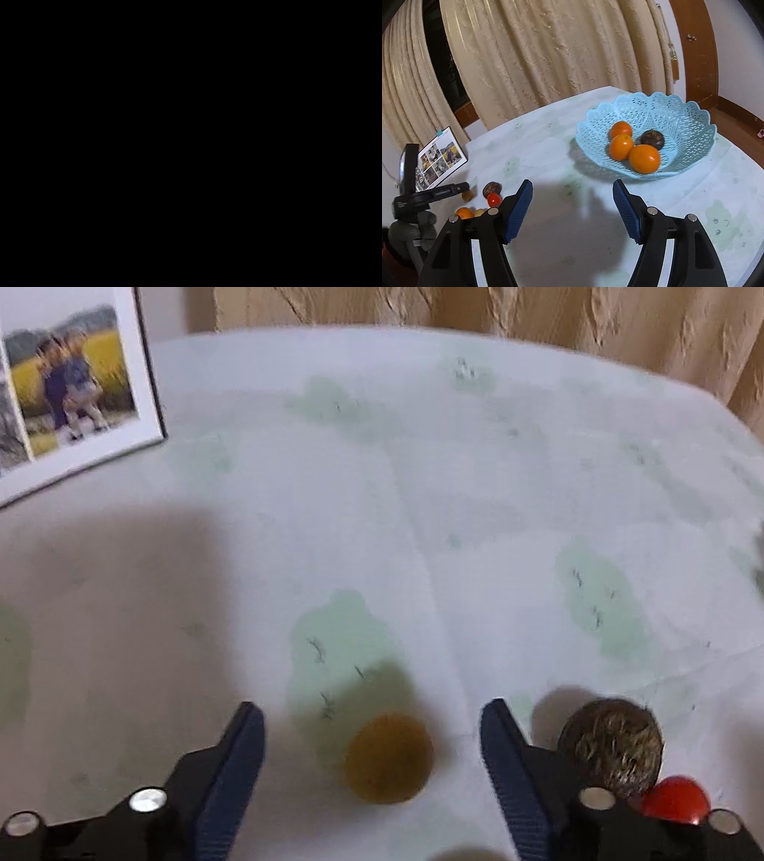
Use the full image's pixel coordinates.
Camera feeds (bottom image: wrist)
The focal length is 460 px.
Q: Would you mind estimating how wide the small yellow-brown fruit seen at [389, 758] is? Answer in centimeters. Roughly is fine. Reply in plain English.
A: The real width of the small yellow-brown fruit seen at [389, 758] is roughly 3 cm.
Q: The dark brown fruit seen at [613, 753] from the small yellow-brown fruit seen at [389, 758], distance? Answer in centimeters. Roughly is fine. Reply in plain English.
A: The segment joining the dark brown fruit seen at [613, 753] and the small yellow-brown fruit seen at [389, 758] has a length of 7 cm.
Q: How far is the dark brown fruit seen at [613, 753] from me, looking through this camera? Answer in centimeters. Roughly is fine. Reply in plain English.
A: The dark brown fruit seen at [613, 753] has a depth from the camera of 13 cm.
